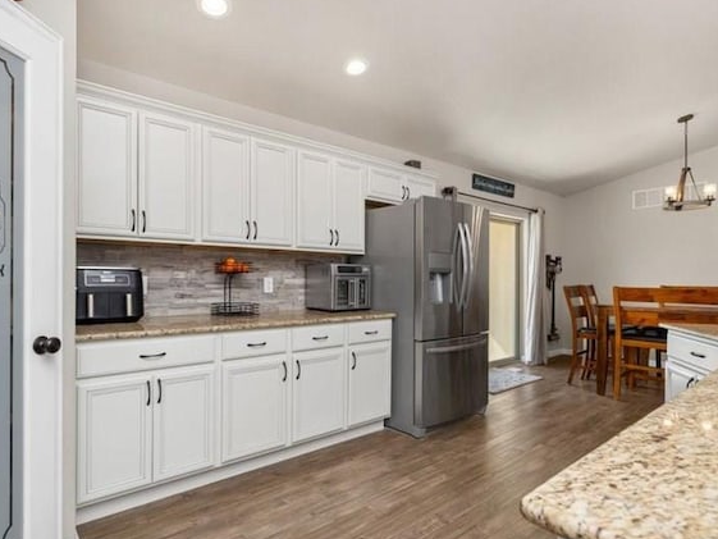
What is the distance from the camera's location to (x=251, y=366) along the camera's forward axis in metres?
2.55

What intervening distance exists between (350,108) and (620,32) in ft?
6.29

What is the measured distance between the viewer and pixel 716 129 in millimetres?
5019

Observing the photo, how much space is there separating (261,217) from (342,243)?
2.44 ft

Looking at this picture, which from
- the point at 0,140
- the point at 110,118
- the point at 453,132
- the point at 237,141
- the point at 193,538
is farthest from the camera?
the point at 453,132

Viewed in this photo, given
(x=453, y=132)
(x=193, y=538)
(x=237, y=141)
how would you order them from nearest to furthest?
(x=193, y=538) < (x=237, y=141) < (x=453, y=132)

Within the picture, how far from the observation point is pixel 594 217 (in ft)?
21.8

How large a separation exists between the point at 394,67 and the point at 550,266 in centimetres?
471

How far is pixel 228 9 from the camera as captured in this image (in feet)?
7.62

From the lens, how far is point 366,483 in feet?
8.18

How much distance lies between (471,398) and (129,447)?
2.59 m

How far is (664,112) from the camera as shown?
4.28 meters

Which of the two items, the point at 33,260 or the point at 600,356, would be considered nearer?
the point at 33,260

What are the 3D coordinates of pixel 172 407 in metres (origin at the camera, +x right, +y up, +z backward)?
(-1.00, -0.74, -2.24)

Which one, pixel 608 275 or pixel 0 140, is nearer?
pixel 0 140

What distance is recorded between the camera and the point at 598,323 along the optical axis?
461 cm

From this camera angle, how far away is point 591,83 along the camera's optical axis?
3555 mm

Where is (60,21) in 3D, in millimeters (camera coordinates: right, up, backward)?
(-1214, 1009, -1728)

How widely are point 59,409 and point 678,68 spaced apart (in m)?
4.67

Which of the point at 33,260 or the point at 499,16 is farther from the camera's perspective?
the point at 499,16

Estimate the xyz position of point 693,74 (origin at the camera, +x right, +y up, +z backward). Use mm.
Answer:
(2755, 1604, -3603)

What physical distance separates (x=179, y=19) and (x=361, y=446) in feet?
9.57

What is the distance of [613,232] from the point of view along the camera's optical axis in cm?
641
